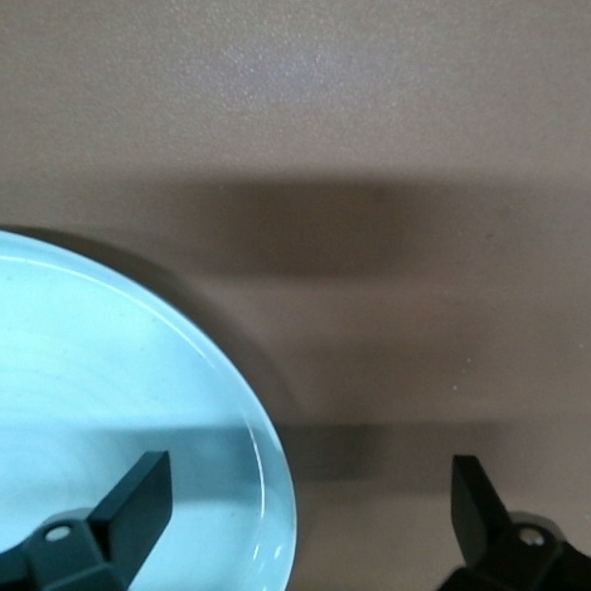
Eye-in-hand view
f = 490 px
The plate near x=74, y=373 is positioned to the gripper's left.
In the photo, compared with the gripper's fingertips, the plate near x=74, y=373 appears higher.
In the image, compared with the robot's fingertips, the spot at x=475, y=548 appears lower.
